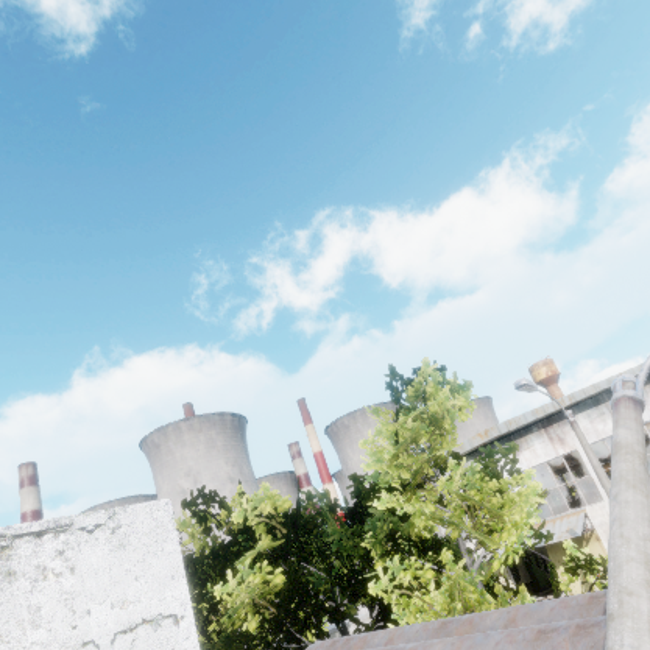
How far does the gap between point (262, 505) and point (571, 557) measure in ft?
24.6

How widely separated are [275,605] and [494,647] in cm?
843

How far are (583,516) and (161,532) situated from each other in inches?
903

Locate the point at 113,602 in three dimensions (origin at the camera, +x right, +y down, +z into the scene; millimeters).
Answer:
(-2782, 3677, 6137)

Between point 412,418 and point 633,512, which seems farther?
point 412,418

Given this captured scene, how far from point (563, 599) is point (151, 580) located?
5.13 meters

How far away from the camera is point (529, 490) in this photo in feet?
30.1

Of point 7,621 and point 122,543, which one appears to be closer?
point 7,621

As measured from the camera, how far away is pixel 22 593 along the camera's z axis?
5.65 m

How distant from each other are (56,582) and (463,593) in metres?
7.07

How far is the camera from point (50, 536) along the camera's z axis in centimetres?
615

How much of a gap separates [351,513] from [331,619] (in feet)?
8.10

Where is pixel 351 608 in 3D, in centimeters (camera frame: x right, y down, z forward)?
(78, 870, 1444)

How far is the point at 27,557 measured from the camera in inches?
232

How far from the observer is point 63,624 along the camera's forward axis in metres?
5.71

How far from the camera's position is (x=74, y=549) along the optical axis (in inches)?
245

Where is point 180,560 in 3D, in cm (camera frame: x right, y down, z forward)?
(-212, 348, 691)

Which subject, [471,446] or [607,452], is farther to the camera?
[607,452]

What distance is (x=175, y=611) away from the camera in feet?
21.3

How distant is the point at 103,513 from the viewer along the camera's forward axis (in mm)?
6676

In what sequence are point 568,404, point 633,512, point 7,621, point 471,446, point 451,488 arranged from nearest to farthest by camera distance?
point 633,512 → point 7,621 → point 451,488 → point 568,404 → point 471,446

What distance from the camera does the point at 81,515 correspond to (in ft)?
21.3

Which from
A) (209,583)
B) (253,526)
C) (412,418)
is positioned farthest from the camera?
(209,583)
